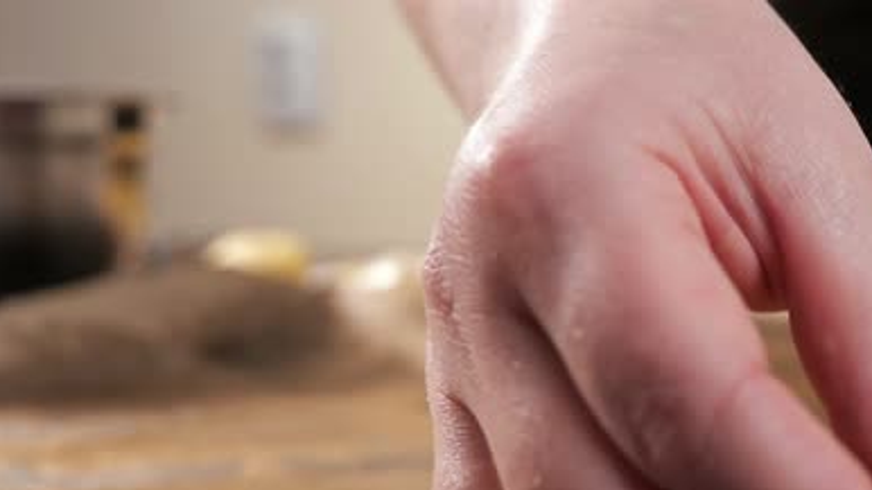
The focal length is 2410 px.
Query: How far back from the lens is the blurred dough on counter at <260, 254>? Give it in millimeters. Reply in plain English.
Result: About 1583 mm from the camera.
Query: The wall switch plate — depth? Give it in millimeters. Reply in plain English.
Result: 2298 mm, roughly.
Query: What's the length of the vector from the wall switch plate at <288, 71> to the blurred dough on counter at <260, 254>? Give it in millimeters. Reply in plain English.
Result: The distance is about 751 mm.
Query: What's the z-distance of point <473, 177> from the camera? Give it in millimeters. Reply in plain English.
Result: Point <473, 177> sits about 781 mm away.
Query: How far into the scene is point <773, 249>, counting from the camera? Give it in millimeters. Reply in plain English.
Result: Somewhere near 791 mm.
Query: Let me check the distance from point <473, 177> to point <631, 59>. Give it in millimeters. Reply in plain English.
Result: About 65 mm apart.
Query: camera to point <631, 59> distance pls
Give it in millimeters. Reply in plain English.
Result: The camera is 789 mm from point <631, 59>.
